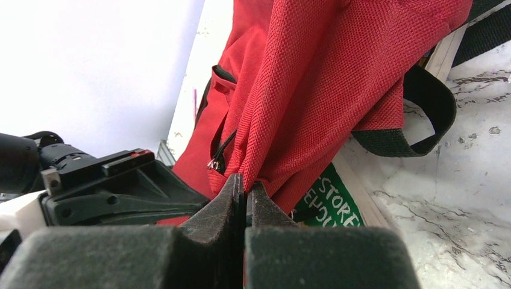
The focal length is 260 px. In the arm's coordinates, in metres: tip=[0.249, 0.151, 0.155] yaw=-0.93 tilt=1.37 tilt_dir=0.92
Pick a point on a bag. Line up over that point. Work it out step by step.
Bag: at (309, 82)
Going straight down, the gripper lands at: (296, 187)
Offset right in the image ≈ 0.040 m
Offset up in the image ≈ 0.047 m
Image right, in the arm's axes = (cos(yaw), sin(yaw)) = (cos(-0.93), sin(-0.93)) = (0.598, -0.802)
Image up, in the arm's axes = (-sin(yaw), cos(yaw)) = (0.802, 0.598)
Move = offset right × image right + offset up × image up = 0.040 × (0.598, -0.802) + 0.047 × (0.802, 0.598) = (0.062, -0.004) m
Goal = tip + move = (0.249, 0.151) + (0.062, -0.004) = (0.311, 0.147) m
Length of the move = √(0.062² + (-0.004)²) = 0.062 m
Already lined up (within 0.02 m)? 0.062 ≥ 0.02, so no
